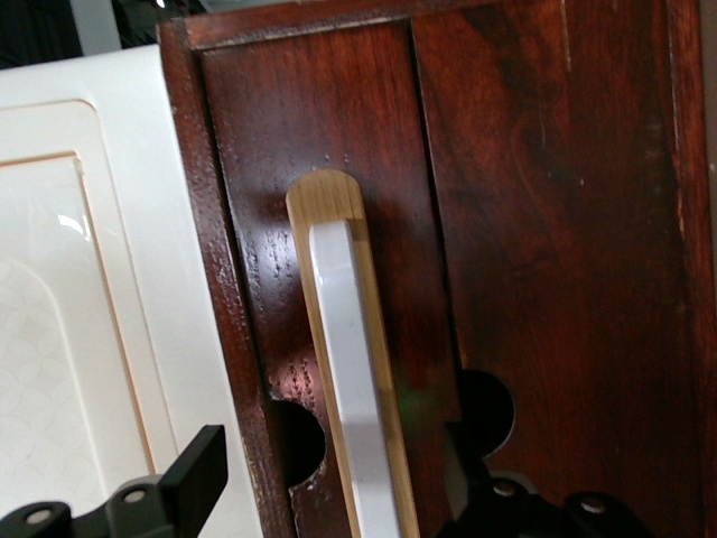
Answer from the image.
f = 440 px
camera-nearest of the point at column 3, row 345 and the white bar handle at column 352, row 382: The white bar handle at column 352, row 382
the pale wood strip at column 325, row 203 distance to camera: 165 mm
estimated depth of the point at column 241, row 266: 173 mm
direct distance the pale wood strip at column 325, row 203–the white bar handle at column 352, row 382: 67 mm
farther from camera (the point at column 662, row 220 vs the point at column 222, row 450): The point at column 662, row 220
